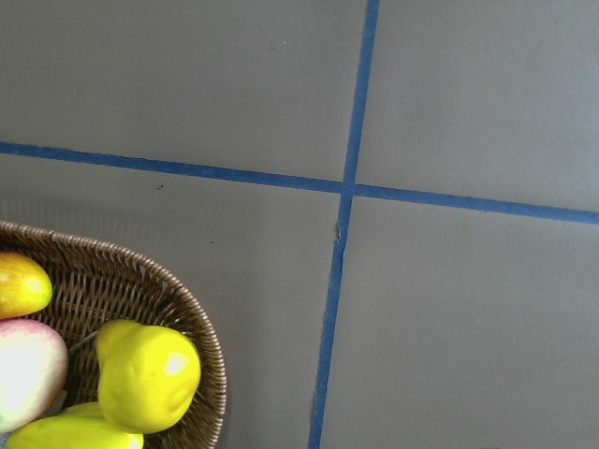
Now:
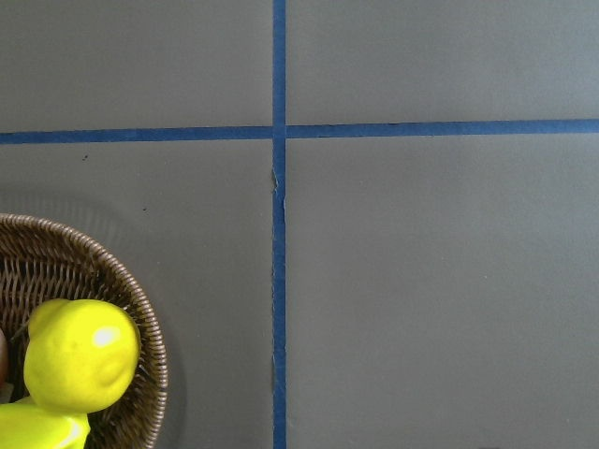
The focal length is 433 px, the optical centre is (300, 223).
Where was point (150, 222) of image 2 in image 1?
[215, 254]
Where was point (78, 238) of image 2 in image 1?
[158, 270]
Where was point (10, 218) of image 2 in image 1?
[94, 244]
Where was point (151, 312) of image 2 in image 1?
[218, 346]
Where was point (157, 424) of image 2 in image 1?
[211, 446]
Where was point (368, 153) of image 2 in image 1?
[426, 219]
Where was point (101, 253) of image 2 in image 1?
[179, 287]
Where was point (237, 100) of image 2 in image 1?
[312, 153]
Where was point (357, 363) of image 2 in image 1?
[390, 405]
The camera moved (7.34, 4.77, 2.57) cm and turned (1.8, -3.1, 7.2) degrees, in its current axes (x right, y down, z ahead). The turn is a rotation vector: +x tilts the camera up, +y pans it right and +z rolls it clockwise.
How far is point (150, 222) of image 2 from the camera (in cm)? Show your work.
In image 1: (215, 254)
Lens distortion: small
Without the rotation = (215, 254) rotated by (-1.8, 3.1, -7.2) degrees = (244, 276)
Parallax in x = 244 - 150 = 94 px
Pixels from centre = 244 - 300 = -56 px
Depth = (focal length * move right - pixels from centre * move ahead) / parallax = (433 * 7.34 - (-56) * 2.57) / 94 = (3178.22 - (-143.92)) / 94 = 3322.14 / 94 = 35.3 cm
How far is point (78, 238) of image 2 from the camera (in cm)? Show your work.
In image 1: (158, 270)
Lens distortion: small
Without the rotation = (158, 270) rotated by (-1.8, 3.1, -7.2) degrees = (191, 299)
Parallax in x = 191 - 78 = 113 px
Pixels from centre = 191 - 300 = -109 px
Depth = (focal length * move right - pixels from centre * move ahead) / parallax = (433 * 7.34 - (-109) * 2.57) / 113 = (3178.22 - (-280.13)) / 113 = 3458.35 / 113 = 30.6 cm
